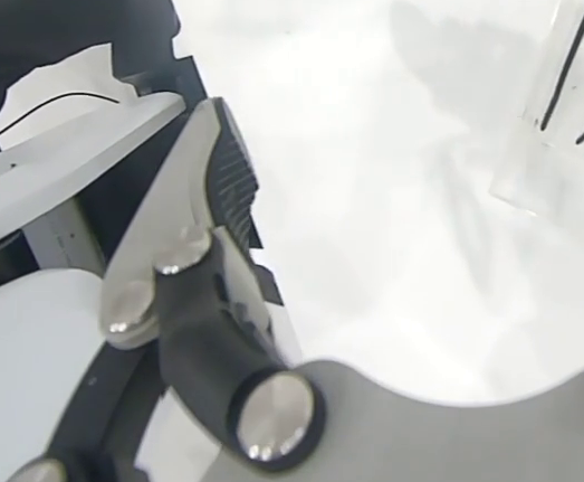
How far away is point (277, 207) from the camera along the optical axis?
30.1 cm

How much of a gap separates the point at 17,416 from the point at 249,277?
295 mm

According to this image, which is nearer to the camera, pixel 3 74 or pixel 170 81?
pixel 170 81

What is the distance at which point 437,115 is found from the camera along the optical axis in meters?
0.206

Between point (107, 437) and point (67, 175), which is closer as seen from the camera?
point (107, 437)

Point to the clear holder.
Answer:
[539,177]

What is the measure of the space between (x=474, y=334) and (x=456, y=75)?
0.135 metres

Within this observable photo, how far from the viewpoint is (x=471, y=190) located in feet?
0.709

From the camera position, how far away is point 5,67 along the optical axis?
88.7 cm

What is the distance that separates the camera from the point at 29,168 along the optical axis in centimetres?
44.1

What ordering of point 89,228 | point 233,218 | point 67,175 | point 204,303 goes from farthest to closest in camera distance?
point 89,228 > point 67,175 > point 233,218 > point 204,303

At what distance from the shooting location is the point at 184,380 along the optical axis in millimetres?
84

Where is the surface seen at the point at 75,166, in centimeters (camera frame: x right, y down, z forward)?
(-15.5, -6.5, 45.6)

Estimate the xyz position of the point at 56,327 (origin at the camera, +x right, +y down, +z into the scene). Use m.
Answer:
(-0.117, 0.035, 0.362)

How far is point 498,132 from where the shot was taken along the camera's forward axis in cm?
19.2

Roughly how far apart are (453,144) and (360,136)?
49mm

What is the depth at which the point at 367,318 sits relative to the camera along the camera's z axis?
0.303 metres

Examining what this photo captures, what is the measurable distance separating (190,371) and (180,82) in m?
0.752
